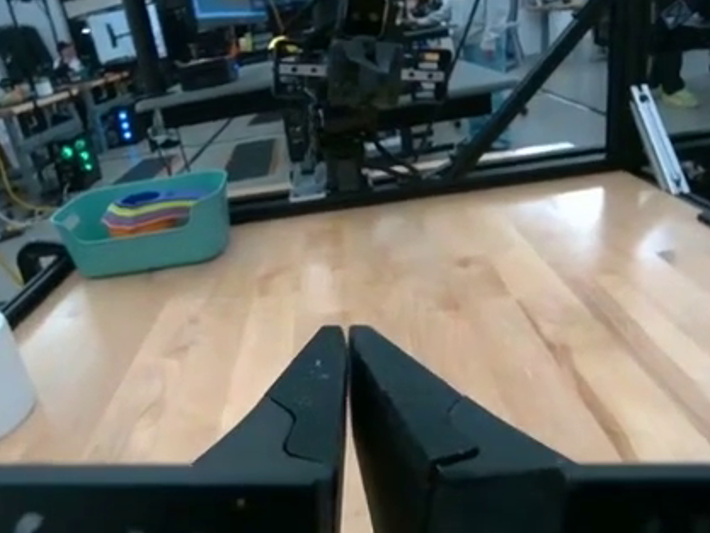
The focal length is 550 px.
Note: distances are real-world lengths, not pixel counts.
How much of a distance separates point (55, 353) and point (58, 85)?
412.8 centimetres

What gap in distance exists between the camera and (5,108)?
131.57 inches

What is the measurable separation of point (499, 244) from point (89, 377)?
0.413 meters

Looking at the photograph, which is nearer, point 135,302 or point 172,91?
point 135,302

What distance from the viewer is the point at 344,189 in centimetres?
75.6

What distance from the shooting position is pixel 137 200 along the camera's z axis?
660 millimetres

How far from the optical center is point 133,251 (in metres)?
0.624

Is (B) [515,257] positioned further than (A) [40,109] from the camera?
No

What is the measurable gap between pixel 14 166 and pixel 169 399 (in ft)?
12.740

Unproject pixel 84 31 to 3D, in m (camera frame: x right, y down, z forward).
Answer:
(-2.067, -1.797, 3.985)

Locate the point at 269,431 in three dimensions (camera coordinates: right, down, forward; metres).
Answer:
(-0.010, 0.019, 0.064)

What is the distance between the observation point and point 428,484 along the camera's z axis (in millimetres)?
63

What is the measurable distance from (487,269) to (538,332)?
116 millimetres

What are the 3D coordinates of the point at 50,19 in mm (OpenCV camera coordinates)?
(-2356, -1912, 4002)

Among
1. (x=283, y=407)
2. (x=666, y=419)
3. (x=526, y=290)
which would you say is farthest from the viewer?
(x=526, y=290)

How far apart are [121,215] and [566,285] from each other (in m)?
0.485

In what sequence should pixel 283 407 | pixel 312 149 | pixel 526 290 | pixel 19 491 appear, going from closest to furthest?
1. pixel 19 491
2. pixel 283 407
3. pixel 526 290
4. pixel 312 149

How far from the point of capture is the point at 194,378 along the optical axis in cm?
42.6

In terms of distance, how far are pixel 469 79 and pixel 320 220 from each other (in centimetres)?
63.6

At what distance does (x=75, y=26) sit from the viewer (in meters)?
3.944

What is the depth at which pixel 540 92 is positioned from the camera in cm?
71.3

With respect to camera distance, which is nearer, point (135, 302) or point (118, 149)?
point (135, 302)

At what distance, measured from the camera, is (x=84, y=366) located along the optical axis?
18.12 inches
